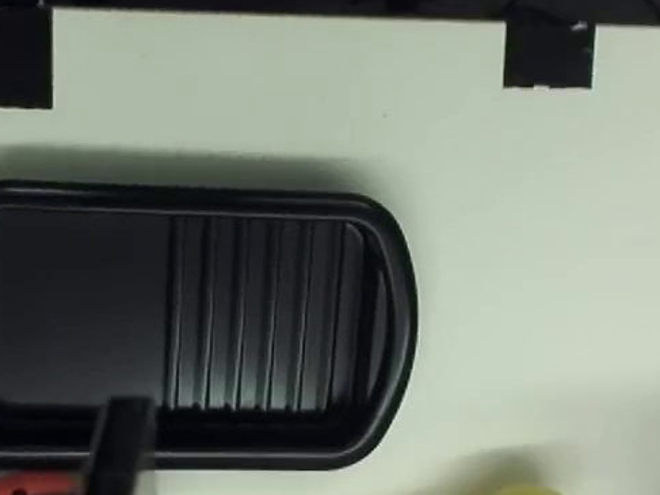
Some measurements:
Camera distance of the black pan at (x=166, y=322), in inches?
Close to 21.1 in.

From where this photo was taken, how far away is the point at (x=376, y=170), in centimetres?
I'd estimate 55.7 cm.

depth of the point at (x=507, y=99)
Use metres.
0.564 m or so.

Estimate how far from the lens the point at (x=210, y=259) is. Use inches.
That's 21.1 in.

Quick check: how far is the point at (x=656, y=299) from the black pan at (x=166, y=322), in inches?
approx 11.3 in

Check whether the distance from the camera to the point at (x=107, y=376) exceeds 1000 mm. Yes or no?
No.

